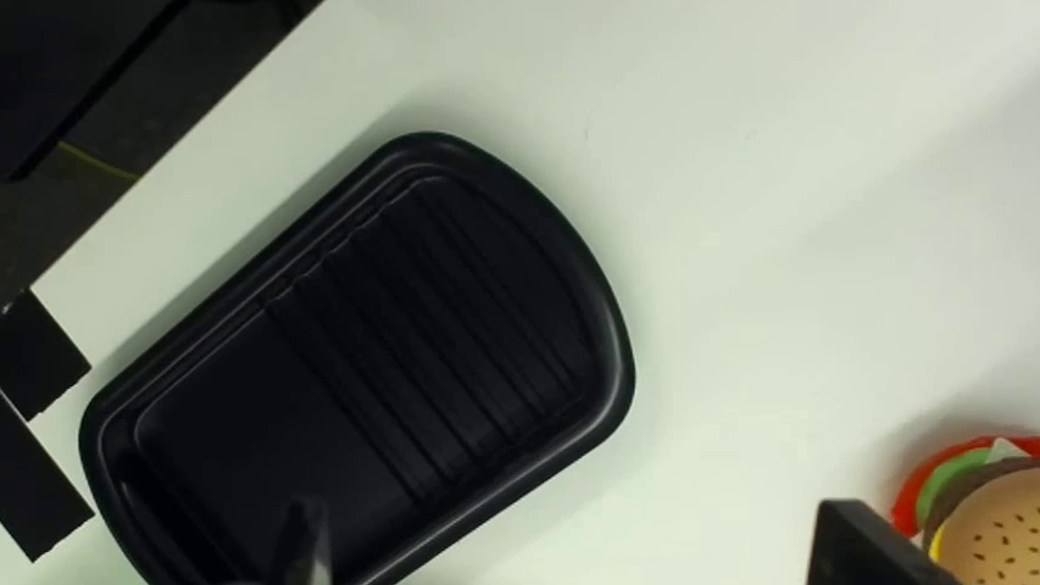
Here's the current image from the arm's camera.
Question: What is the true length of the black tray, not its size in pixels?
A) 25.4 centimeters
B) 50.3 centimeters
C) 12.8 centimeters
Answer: A)

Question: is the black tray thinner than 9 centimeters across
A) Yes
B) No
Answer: B)

